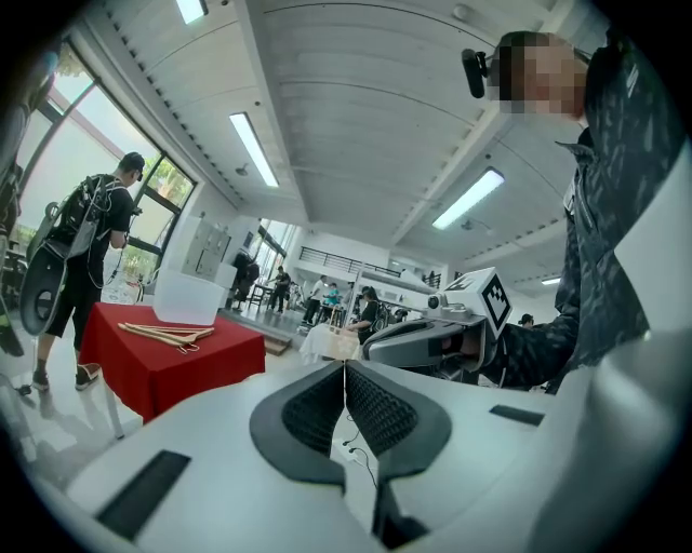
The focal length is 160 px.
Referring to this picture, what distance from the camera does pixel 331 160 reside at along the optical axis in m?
2.036

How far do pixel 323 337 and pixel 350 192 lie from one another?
2372mm

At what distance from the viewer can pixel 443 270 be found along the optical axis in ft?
12.379

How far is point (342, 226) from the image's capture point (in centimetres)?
372.4

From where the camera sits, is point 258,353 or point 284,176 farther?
point 284,176

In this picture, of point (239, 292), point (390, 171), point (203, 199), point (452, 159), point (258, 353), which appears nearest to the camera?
point (258, 353)

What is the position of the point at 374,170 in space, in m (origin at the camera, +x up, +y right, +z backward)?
(1.514, 0.417, -2.047)

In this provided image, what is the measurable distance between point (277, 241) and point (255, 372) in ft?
14.026

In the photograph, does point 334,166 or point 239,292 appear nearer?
point 334,166

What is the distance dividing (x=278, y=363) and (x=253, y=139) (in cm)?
325.8

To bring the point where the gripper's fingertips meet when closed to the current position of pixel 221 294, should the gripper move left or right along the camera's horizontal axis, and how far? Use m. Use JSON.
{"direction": "left", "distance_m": 0.795}

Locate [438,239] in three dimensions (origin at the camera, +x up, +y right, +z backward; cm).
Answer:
(84.3, 207.1, -329.6)

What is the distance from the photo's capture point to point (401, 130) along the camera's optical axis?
1.352m

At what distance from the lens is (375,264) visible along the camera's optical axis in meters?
4.840

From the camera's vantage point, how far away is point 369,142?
63.62 inches

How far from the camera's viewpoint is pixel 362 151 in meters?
1.784

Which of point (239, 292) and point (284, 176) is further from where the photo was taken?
point (239, 292)

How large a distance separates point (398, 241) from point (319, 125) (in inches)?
103.14

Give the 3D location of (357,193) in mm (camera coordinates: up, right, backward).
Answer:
(1451, 213, -2656)

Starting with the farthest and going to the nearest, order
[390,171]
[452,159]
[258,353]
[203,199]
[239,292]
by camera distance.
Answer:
1. [239,292]
2. [203,199]
3. [390,171]
4. [452,159]
5. [258,353]

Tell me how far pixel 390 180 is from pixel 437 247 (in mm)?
2291

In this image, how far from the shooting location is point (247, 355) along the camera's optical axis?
0.848 m

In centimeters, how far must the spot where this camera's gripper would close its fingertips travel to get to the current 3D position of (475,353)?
14.9

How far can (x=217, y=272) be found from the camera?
3.078 meters

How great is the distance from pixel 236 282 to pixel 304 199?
2.768 metres

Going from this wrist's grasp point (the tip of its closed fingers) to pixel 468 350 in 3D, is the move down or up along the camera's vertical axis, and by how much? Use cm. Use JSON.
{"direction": "down", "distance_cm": 3.1}

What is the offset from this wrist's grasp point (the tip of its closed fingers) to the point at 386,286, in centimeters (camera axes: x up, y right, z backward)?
(-15.2, 86.9, -328.5)
